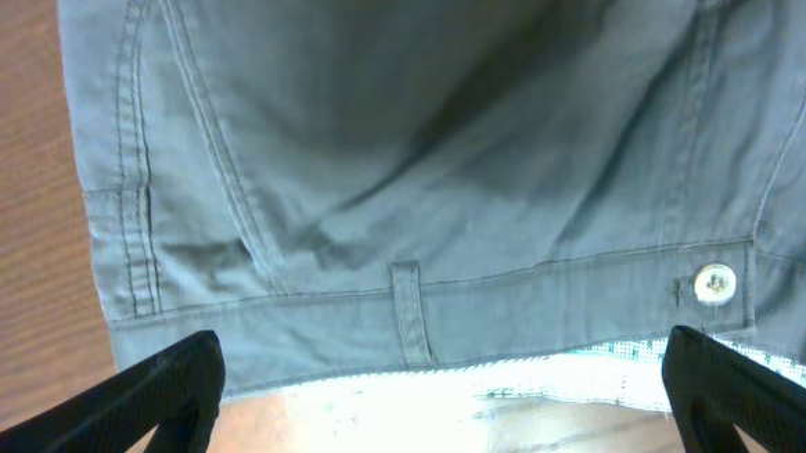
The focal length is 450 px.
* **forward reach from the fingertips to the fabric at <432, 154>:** 0.096 m
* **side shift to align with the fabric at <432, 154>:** left 0.003 m
